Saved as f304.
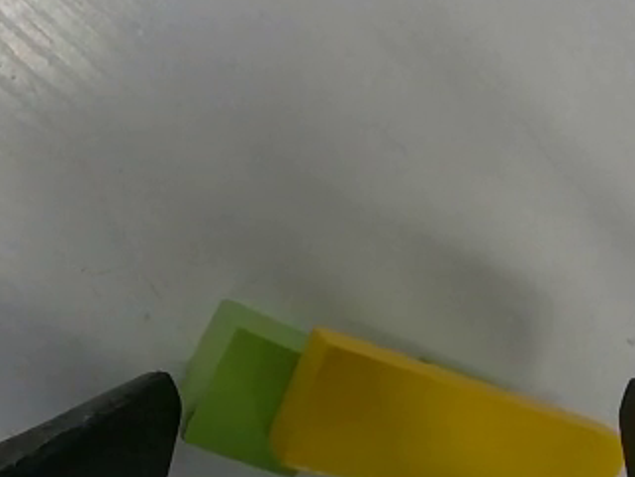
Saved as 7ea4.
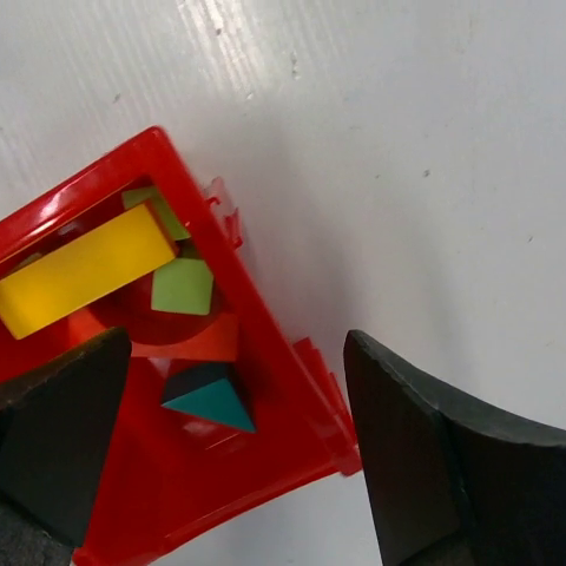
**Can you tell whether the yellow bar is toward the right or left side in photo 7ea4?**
left

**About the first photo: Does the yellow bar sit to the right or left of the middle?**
right

